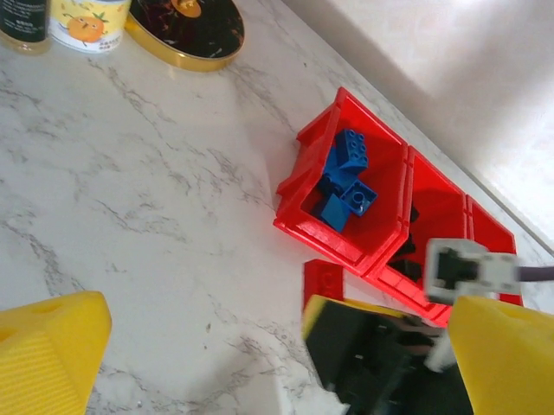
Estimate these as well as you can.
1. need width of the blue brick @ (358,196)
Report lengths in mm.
Approximately 31 millimetres
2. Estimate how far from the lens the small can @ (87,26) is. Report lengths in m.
Approximately 0.297 metres
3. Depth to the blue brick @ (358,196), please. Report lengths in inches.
Approximately 15.6 inches
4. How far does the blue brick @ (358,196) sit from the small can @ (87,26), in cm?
Approximately 31.8 centimetres
